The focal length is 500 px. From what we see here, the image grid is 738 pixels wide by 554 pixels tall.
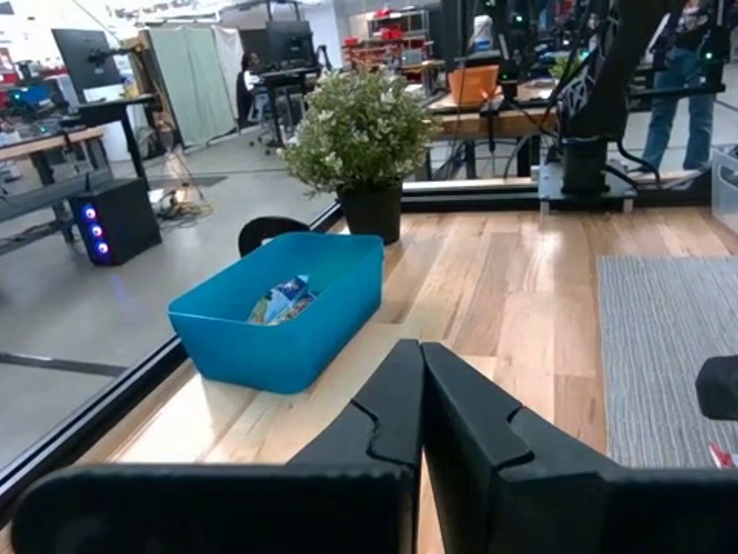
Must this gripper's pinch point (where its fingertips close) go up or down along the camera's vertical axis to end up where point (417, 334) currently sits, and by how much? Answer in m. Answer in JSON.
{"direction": "down", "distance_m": 0.033}

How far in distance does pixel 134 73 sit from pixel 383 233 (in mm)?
4479

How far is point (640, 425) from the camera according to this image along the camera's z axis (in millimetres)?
314

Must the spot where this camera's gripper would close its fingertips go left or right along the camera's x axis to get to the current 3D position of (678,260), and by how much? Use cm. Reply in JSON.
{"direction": "right", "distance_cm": 31.6}

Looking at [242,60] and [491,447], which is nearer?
[491,447]

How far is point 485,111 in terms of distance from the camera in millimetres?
1779

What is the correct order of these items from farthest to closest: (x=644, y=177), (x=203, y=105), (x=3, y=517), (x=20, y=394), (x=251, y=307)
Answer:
(x=203, y=105)
(x=20, y=394)
(x=644, y=177)
(x=251, y=307)
(x=3, y=517)

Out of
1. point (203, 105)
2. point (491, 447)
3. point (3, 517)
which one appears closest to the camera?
point (491, 447)

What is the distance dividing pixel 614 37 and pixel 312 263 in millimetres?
389

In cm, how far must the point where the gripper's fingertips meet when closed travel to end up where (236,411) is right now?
31.4

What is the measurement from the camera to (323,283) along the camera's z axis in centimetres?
54.9

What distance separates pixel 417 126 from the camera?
602 mm

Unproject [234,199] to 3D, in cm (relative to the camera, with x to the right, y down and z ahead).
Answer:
(-123.3, -71.3, 461.7)

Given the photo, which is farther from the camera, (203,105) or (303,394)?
(203,105)

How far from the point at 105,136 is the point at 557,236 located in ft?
12.157

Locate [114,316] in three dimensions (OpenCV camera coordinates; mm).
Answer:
(-1346, 208, 2658)

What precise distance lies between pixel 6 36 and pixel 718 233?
15.981ft

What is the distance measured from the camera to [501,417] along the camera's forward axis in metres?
0.069

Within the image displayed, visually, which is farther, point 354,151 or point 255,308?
point 354,151

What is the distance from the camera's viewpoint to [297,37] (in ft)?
15.061

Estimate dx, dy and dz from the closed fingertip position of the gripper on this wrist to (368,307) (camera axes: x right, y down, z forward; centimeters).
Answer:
(-1.3, 0.9, 38.3)

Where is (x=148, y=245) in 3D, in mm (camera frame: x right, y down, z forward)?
(-1568, -224, 3576)

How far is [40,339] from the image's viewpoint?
99.13 inches

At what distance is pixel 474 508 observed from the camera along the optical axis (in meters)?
0.068

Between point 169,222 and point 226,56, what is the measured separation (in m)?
1.797

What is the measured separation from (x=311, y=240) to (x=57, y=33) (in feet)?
12.826

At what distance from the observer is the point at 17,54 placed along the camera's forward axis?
3.888m
